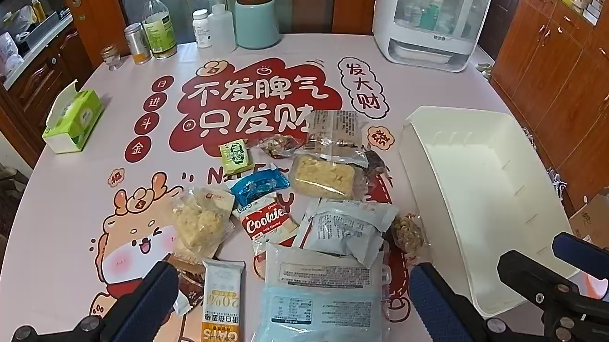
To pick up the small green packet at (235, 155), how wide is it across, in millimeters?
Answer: I'd estimate 44 millimeters.
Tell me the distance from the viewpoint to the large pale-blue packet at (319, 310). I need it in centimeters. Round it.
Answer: I'd estimate 28 centimeters.
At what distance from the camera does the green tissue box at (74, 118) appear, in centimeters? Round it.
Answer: Depth: 42 centimeters.
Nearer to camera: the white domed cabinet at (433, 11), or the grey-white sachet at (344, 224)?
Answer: the grey-white sachet
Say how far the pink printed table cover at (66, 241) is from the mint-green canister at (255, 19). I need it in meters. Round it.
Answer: That's roughly 0.60 meters.
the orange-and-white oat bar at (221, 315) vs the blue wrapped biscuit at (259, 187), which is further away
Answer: The blue wrapped biscuit is further.
